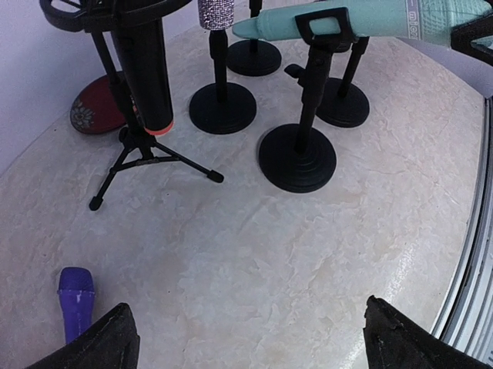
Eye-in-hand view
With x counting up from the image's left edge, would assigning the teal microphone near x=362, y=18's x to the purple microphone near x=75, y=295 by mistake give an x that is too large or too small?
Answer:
too large
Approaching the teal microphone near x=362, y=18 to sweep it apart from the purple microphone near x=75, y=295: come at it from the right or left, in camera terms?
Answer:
left
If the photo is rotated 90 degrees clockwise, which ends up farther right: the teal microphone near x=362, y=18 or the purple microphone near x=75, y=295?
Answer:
the teal microphone
